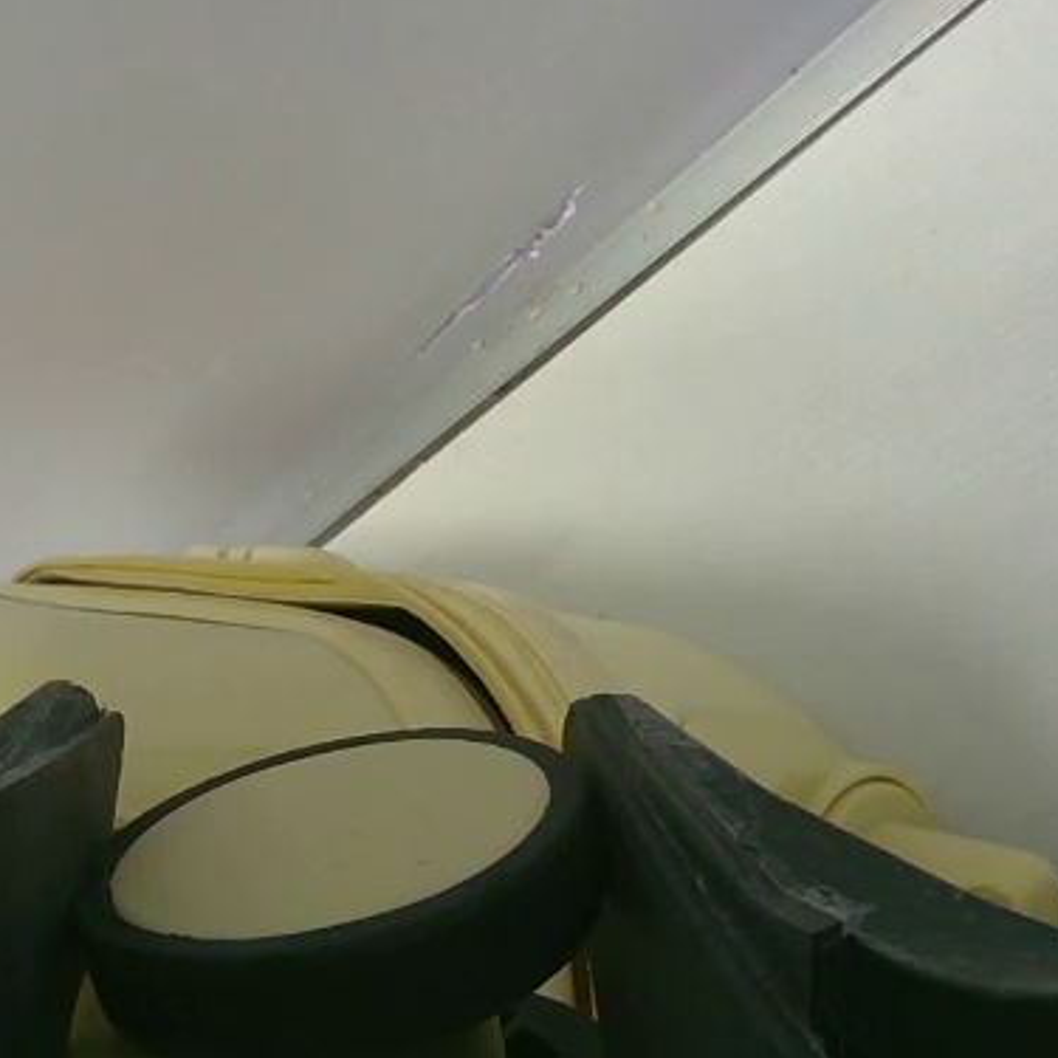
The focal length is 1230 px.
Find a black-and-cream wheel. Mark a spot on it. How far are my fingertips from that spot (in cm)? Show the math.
Where the fingertips would meet: pixel (338, 713), depth ≈ 14.9 cm
Black-and-cream wheel: pixel (334, 904), depth ≈ 10.5 cm
Ahead = object depth - fingertip depth = 10.5 - 14.9 = -4.4 cm
Right of the fingertips ≈ 0.1 cm
Down from the fingertips ≈ 1.1 cm
Straight-line distance = √(ahead² + right² + down²) = √((-4.4)² + 0.1² + 1.1²) = 4.5 cm
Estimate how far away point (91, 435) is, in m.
0.515
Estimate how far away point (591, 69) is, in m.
0.349
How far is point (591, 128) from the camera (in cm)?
37.1
